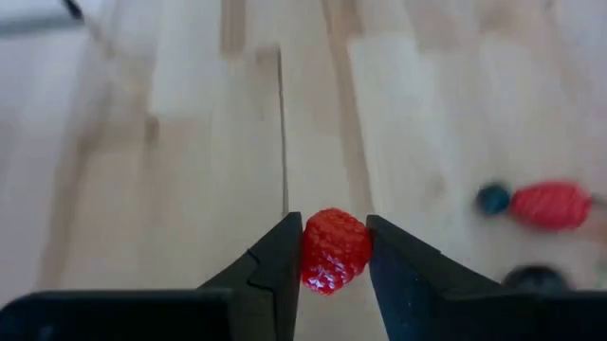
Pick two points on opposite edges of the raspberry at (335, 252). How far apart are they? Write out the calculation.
True size ~ 2.6 cm
Opposite edges: (334, 291), (338, 208)
Apparent size = sqrt((338 - 334)**2 + (291 - 208)**2) = 83 px
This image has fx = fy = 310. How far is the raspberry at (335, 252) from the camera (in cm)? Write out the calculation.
Distance from the camera = focal length * true size / apparent size = 310 * 2.6 / 83 = 9.7 cm
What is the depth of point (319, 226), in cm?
9.7
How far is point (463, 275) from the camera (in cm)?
6.4
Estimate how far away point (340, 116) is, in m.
0.181
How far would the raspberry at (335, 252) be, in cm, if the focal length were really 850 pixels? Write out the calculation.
Distance from the camera = focal length * true size / apparent size = 850 * 2.6 / 83 = 26.6 cm
